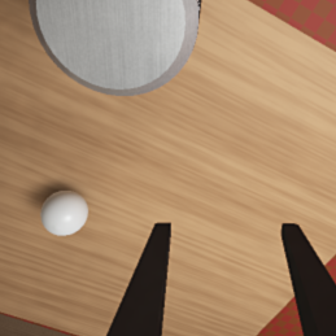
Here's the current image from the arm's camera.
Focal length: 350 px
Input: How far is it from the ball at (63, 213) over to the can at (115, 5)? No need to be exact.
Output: I get 21 centimeters.
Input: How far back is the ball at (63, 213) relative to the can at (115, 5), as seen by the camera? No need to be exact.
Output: Estimated 19 centimeters.
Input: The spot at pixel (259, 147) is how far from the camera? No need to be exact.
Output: About 27 centimeters from the camera.
